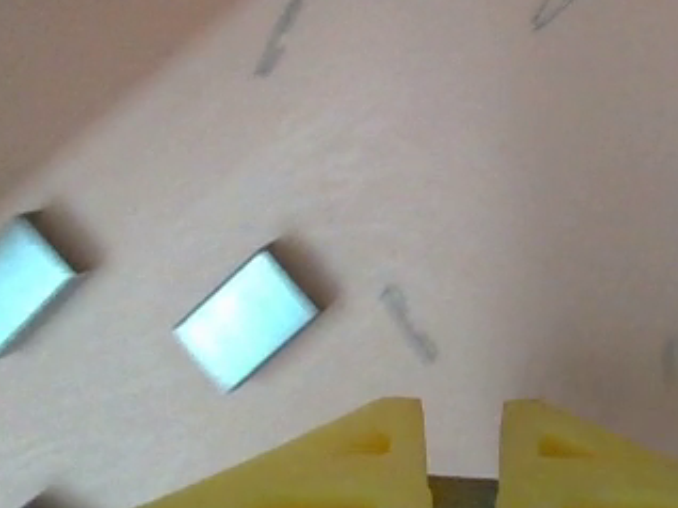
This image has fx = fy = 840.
Q: How wide must the gripper open to fit around the staples at (248, 316)? Report lengths in millimetres.
A: about 12 mm
